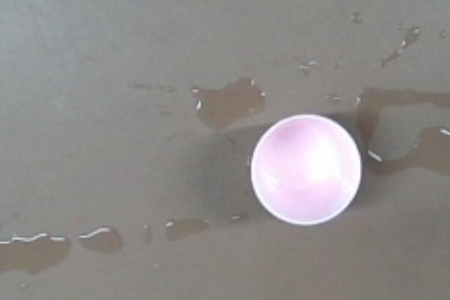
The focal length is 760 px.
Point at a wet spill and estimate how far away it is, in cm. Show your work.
Pixel: (221, 106)
Edge pixels: (195, 111), (264, 96)
Apparent size = sqrt((264 - 195)^2 + (111 - 96)^2) = 71 px
Actual size ≈ 5.5 cm
Distance = focal length * actual size / apparent size = 760 * 5.5 / 71 = 58.9 cm
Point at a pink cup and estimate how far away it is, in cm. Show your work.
Pixel: (304, 164)
Edge pixels: (306, 115), (306, 225)
Apparent size = 225 - 115 = 110 px
Actual size ≈ 7.7 cm
Distance = focal length * actual size / apparent size = 760 * 7.7 / 110 = 53.2 cm
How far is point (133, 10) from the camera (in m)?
0.582
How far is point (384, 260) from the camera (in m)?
0.625
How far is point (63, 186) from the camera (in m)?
0.614
